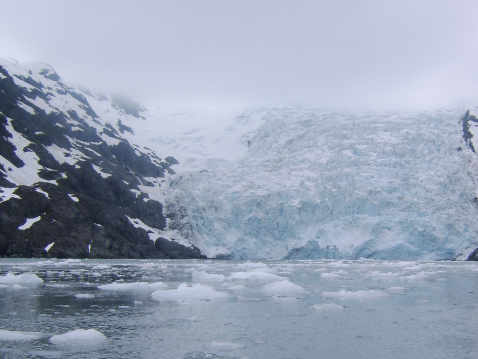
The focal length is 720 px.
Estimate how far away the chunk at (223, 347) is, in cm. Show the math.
Opposite edges: (203, 344), (242, 348)
Real span ≈ 35.6 cm
Span in pixels = sqrt((242 - 203)^2 + (348 - 344)^2) = 39 px
Distance from the camera = focal length * real span / span in pixels = 720 * 35.6 / 39 = 657.2 cm
